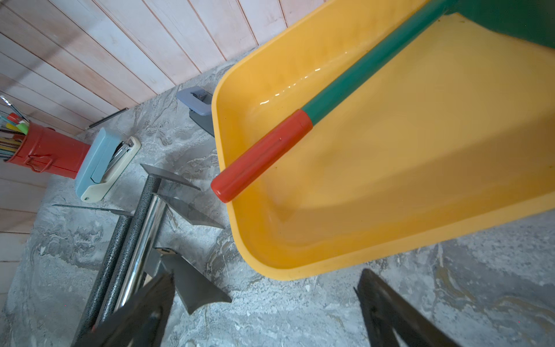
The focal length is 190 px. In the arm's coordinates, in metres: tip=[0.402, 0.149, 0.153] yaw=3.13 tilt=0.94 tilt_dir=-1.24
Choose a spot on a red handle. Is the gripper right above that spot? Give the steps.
Red handle: at (266, 151)
Going straight down, the gripper lands at: (302, 274)
Gap right in the picture ≈ -0.022 m
Gap up in the picture ≈ 0.097 m
Picture right, in the arm's axes = (cos(yaw), sin(yaw)) = (cos(3.13), sin(3.13)) = (-1.000, 0.012)
Picture up, in the arm's axes = (-sin(yaw), cos(yaw)) = (-0.012, -1.000)
Move = gap right × picture right + gap up × picture up = -0.022 × (-1.000, 0.012) + 0.097 × (-0.012, -1.000) = (0.021, -0.097) m
New position = tip + move = (0.402, 0.149) + (0.021, -0.097) = (0.423, 0.052) m
Distance to move = √(0.021² + (-0.097)²) = 0.099 m
Lined up (within 0.02 m)? 0.099 ≥ 0.02, so no
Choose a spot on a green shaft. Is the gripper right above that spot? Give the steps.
Green shaft: at (386, 49)
Going straight down, the gripper lands at: (302, 274)
Gap right in the picture ≈ 0.101 m
Gap up in the picture ≈ 0.204 m
Picture right, in the arm's axes = (cos(yaw), sin(yaw)) = (cos(3.13), sin(3.13)) = (-1.000, 0.012)
Picture up, in the arm's axes = (-sin(yaw), cos(yaw)) = (-0.012, -1.000)
Move = gap right × picture right + gap up × picture up = 0.101 × (-1.000, 0.012) + 0.204 × (-0.012, -1.000) = (-0.103, -0.203) m
New position = tip + move = (0.402, 0.149) + (-0.103, -0.203) = (0.299, -0.054) m
Distance to move = √((-0.103)² + (-0.203)²) = 0.228 m
Lined up (within 0.02 m)? 0.228 ≥ 0.02, so no
